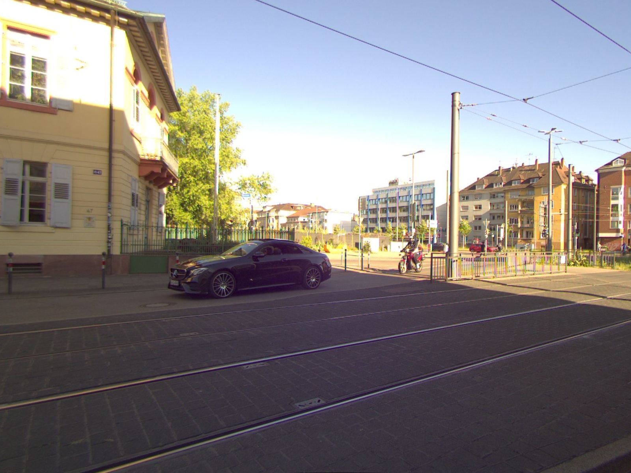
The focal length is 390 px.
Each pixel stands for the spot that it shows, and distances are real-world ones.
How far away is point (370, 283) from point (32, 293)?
8.78 m

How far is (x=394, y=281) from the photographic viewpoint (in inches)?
463

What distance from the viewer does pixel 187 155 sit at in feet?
169

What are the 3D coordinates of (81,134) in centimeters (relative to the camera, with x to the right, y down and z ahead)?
(-799, -336, 1387)

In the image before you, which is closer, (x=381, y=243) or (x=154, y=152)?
(x=154, y=152)

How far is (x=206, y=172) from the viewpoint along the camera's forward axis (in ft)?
187

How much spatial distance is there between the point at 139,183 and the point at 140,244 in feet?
8.72

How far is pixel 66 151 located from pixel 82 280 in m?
4.52

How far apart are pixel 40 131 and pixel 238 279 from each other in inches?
348

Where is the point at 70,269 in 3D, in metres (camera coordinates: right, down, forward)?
(-8.29, 1.09, 13.75)

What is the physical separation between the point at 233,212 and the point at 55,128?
47845mm

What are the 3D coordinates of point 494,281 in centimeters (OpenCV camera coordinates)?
(592, 143, 1244)

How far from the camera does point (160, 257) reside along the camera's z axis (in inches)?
599

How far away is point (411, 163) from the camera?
109ft

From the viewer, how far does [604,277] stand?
1403 cm

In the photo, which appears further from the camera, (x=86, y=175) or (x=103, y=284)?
(x=86, y=175)

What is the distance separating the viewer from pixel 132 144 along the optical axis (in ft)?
53.3

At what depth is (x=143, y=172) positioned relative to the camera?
17413mm

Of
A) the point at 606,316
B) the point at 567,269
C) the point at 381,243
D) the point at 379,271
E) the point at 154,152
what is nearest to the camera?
the point at 606,316

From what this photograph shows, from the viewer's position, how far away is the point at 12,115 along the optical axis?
13003 millimetres

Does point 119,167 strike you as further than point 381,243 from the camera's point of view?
No

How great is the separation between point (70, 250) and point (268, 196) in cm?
4967

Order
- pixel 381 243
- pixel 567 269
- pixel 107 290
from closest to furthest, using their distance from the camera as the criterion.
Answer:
1. pixel 107 290
2. pixel 567 269
3. pixel 381 243
